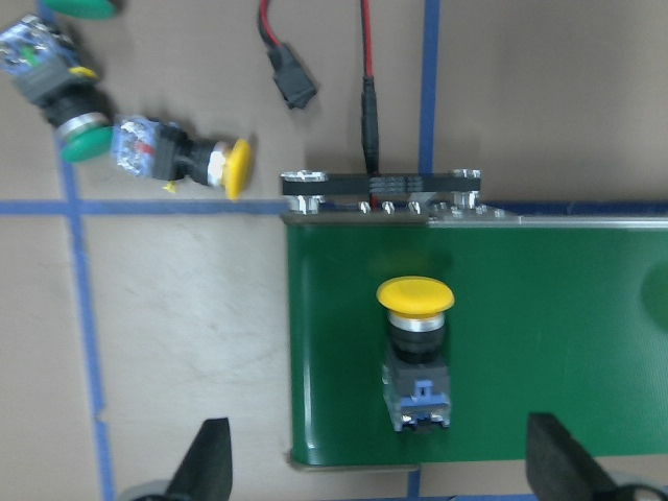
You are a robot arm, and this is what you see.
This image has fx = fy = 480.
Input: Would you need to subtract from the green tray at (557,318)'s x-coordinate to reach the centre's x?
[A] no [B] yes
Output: B
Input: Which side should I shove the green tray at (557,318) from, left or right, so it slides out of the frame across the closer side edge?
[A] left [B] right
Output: A
